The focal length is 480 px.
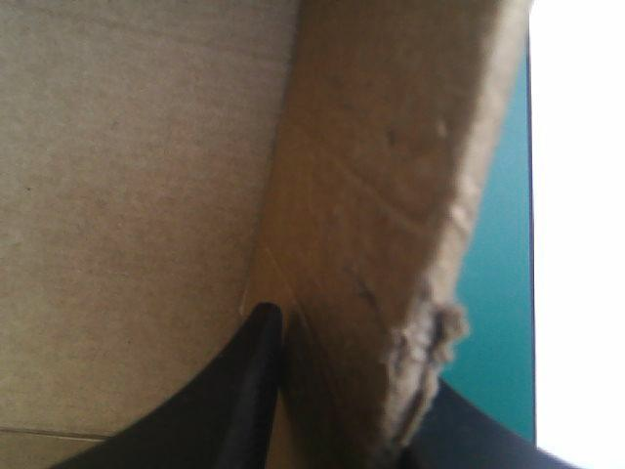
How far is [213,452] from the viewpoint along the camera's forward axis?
6.1 centimetres

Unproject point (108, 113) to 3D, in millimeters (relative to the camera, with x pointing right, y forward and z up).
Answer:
(-72, 174, 35)

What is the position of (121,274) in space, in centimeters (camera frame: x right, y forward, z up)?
(-7.1, 18.2, -2.3)

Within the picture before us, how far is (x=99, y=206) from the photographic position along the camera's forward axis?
0.178 m

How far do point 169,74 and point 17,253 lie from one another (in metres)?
0.084

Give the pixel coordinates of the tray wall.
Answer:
(391, 195)

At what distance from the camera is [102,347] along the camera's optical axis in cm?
18.5

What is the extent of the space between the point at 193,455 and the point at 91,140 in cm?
14.2

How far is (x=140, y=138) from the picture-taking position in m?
0.177

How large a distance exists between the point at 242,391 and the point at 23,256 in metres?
0.134

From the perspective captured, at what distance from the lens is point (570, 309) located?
0.219m

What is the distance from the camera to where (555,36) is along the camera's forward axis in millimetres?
200

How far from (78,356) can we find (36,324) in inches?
0.75

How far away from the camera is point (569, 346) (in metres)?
0.222

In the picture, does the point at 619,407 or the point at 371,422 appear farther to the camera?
the point at 619,407

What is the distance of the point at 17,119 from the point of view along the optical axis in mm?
168

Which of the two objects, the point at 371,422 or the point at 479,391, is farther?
the point at 479,391

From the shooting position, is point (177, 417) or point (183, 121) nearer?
point (177, 417)
